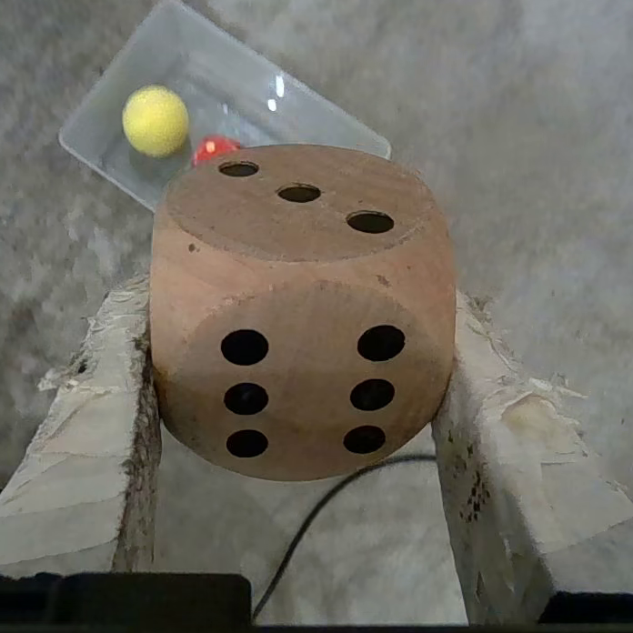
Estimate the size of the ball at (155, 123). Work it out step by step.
Physical size ≈ 6.7 cm
Opposite edges: (155, 85), (155, 156)
Apparent size = 156 − 85 = 71 px
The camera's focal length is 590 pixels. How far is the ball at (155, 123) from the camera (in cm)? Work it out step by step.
Distance from the camera = focal length × physical size ÷ apparent size = 590 × 6.7 ÷ 71 = 55.7 cm
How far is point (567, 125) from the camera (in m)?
0.591
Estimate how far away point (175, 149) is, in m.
0.610
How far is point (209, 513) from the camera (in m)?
0.584
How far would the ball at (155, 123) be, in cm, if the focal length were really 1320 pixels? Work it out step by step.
Distance from the camera = focal length × physical size ÷ apparent size = 1320 × 6.7 ÷ 71 = 124.6 cm
